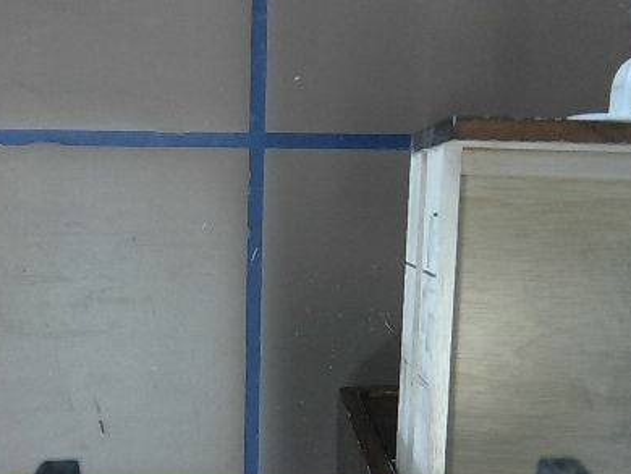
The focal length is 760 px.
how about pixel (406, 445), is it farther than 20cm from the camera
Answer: Yes.
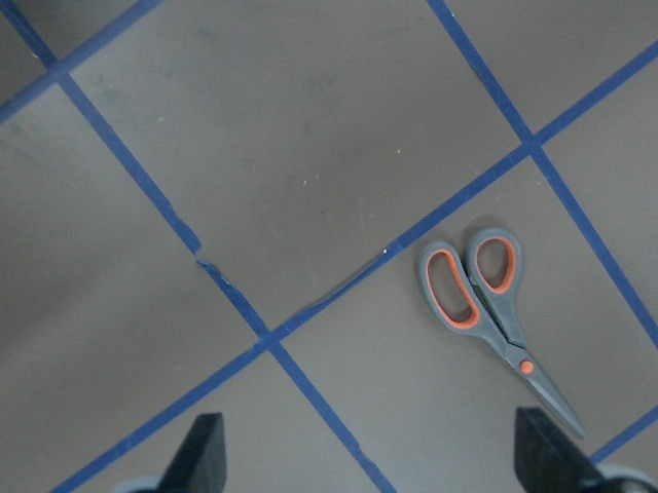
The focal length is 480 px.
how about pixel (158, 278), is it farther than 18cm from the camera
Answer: Yes.
